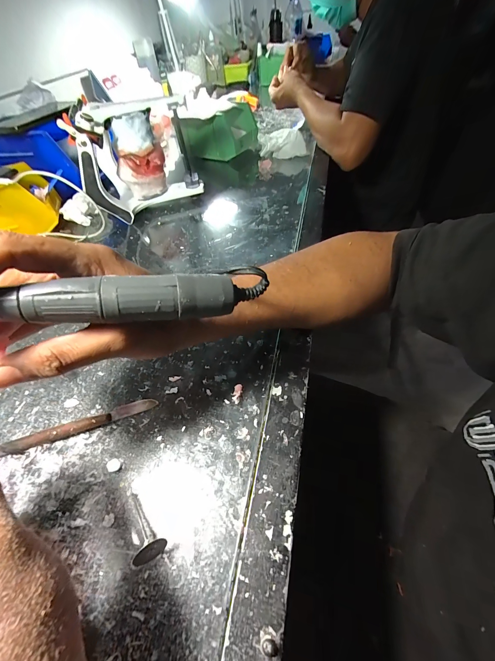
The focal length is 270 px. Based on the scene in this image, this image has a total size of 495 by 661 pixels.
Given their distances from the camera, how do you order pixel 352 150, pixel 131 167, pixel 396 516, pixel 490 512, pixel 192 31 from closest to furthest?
pixel 490 512 → pixel 396 516 → pixel 131 167 → pixel 352 150 → pixel 192 31

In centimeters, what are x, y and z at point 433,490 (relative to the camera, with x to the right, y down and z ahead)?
(19.4, 16.6, 27.9)

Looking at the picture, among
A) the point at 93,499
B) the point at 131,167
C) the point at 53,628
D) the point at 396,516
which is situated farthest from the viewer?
the point at 131,167

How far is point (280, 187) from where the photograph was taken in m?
0.497

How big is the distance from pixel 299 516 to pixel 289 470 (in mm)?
249

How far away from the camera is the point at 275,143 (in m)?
0.587

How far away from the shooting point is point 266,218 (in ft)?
1.444

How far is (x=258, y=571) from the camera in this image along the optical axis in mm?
170

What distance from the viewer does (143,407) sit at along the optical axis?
0.241 metres

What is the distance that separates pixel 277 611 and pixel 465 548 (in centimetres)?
19.1

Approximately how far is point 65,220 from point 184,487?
499 millimetres

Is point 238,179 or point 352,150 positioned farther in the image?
point 238,179

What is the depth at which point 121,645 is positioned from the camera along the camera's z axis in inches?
6.06

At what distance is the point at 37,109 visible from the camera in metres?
0.571

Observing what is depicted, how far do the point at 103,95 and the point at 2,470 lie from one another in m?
0.988

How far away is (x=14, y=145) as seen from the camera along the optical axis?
0.492m

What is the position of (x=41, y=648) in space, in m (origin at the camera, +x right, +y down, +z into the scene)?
(-0.074, 0.115, 0.097)

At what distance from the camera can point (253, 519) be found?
18.8cm

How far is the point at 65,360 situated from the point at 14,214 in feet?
1.457

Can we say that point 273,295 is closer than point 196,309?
No

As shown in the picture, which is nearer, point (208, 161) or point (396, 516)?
point (396, 516)

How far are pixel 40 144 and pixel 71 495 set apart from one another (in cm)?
56.1

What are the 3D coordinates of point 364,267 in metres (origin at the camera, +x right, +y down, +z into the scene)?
(0.114, -0.062, 0.262)
